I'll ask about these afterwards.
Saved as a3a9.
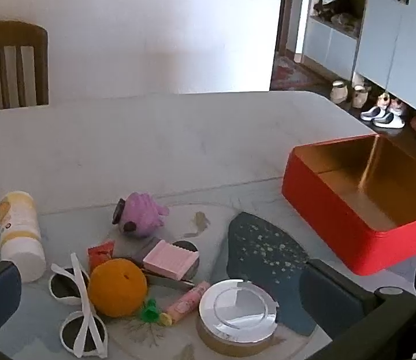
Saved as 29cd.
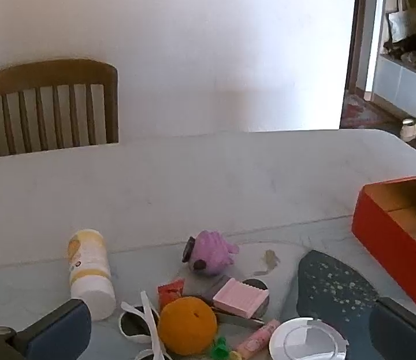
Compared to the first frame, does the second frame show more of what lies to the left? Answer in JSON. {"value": "yes"}
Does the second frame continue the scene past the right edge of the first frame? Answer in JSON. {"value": "no"}
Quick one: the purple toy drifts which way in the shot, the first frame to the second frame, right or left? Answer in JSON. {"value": "right"}
